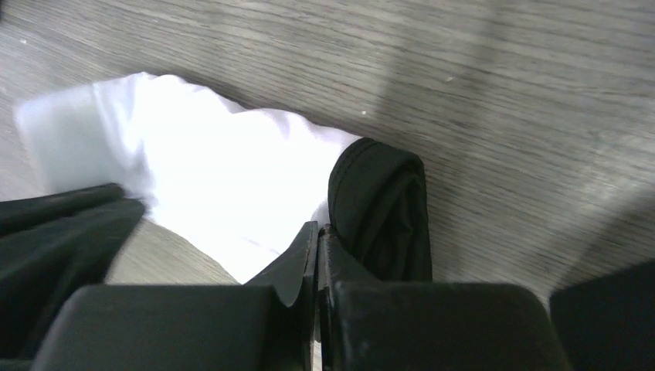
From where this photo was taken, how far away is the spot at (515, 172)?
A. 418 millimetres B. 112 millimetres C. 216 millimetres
B
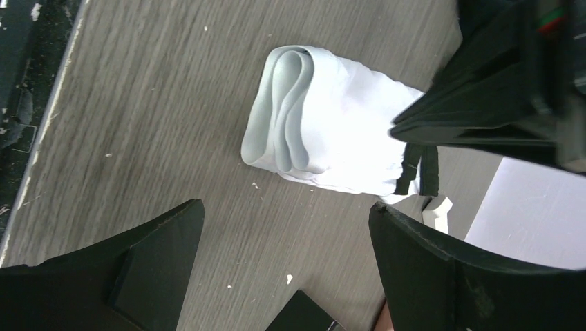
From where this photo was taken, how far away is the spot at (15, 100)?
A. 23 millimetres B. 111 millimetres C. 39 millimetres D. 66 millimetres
B
